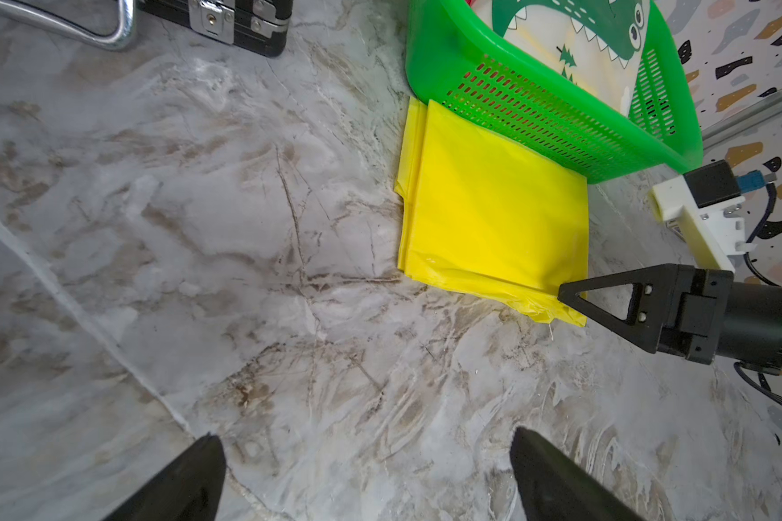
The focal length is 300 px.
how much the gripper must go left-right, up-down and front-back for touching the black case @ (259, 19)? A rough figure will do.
Your fingertips get to the black case @ (259, 19) if you move the hand 8 centimetres left, 14 centimetres up and 20 centimetres forward.
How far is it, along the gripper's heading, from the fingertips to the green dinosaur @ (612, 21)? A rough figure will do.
The approach-axis offset between the TCP and the green dinosaur @ (612, 21) is 30 centimetres.
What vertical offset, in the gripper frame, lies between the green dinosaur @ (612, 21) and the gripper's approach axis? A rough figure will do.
In the gripper frame, the vertical correction needed to align with the green dinosaur @ (612, 21) is 16 centimetres up.
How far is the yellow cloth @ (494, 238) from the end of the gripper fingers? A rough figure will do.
Measured from the fingertips, the yellow cloth @ (494, 238) is 23 centimetres away.
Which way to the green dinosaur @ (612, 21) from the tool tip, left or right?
With respect to the fingers, the green dinosaur @ (612, 21) is located on the right.
